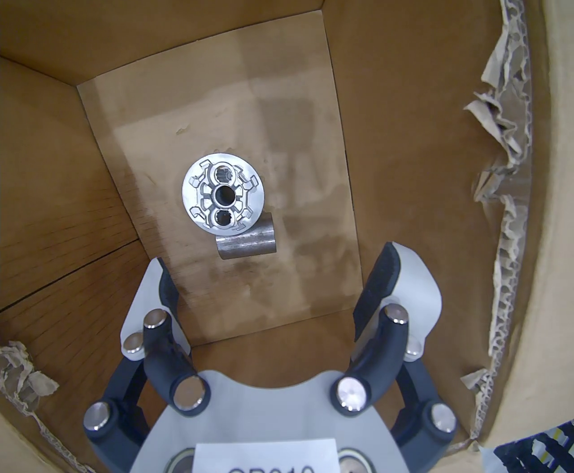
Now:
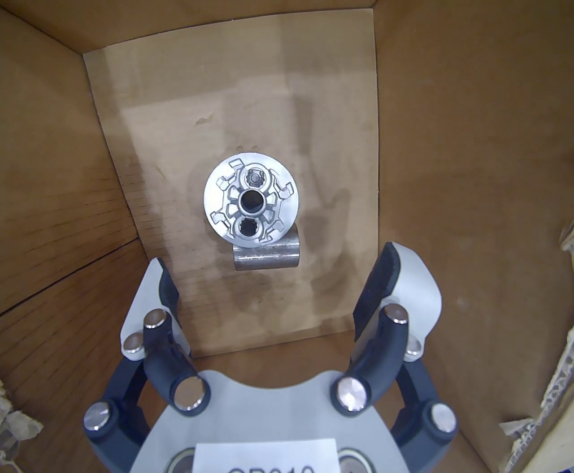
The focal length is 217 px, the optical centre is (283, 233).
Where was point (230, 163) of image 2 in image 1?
[201, 164]
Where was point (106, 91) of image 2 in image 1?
[99, 115]
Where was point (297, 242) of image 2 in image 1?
[271, 229]
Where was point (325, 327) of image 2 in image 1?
[315, 309]
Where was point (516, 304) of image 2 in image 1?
[452, 260]
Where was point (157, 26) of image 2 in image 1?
[133, 55]
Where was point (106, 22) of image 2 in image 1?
[90, 58]
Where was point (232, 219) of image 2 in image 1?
[207, 212]
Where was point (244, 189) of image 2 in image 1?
[215, 185]
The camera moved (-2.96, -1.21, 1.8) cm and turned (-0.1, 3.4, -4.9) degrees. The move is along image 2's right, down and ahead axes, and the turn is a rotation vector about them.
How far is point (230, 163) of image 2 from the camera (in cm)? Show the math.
Match in image 1: (201, 164)
Lens distortion: small
With the camera's turn undone = (201, 164) rotated by (0.1, -3.4, 4.9) degrees = (192, 154)
Disparity in x = 192 - 230 = -38 px
Pixels from centre = 192 - 283 = -91 px
Depth = (focal length · move right - pixels from centre · move ahead) / disparity = (217 · (-2.96) - (-91) · 1.8) / (-38) = (-642.32 - (-163.8)) / (-38) = -478.52 / (-38) = 12.6 cm
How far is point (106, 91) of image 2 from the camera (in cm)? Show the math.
Match in image 1: (99, 115)
Lens distortion: too large to triangulate
Depth ≈ 14.5 cm
